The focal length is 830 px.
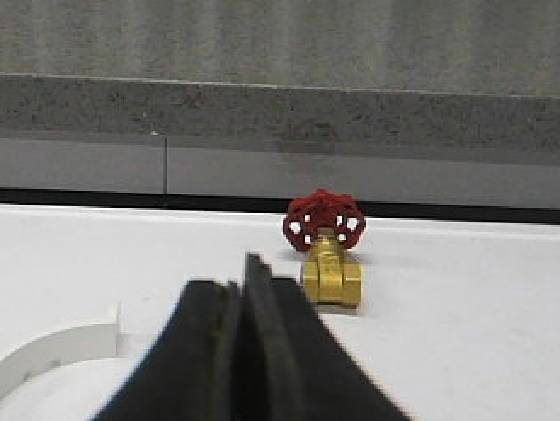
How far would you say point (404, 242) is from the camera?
0.569m

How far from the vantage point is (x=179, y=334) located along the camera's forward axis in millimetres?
104

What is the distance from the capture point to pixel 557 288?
52.4 cm

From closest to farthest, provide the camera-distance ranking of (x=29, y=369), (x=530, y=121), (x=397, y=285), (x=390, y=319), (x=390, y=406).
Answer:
(x=390, y=406), (x=29, y=369), (x=390, y=319), (x=397, y=285), (x=530, y=121)

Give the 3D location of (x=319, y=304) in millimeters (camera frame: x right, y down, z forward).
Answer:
(23, 54, 496)

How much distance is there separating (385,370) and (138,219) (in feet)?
0.718

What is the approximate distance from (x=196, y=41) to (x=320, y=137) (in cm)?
14.1

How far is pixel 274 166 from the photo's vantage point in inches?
23.33

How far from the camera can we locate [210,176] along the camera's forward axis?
0.596 meters

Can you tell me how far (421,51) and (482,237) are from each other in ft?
0.498

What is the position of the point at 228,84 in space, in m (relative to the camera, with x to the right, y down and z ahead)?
(-0.034, -0.084, 0.552)

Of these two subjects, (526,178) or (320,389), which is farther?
(526,178)

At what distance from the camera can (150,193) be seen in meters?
0.604

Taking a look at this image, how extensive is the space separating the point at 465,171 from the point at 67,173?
0.283 m

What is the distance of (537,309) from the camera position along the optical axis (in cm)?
50.3

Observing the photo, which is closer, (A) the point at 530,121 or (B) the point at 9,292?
(B) the point at 9,292

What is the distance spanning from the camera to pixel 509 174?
59.7cm

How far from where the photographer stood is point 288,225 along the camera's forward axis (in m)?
0.536

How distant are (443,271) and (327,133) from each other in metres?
0.118

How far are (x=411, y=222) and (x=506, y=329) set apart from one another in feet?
0.431

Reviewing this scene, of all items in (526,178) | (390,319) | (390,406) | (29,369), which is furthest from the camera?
(526,178)

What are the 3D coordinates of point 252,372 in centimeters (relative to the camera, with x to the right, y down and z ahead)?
(-0.4, 2.1, 11.3)

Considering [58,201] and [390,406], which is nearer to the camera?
[390,406]
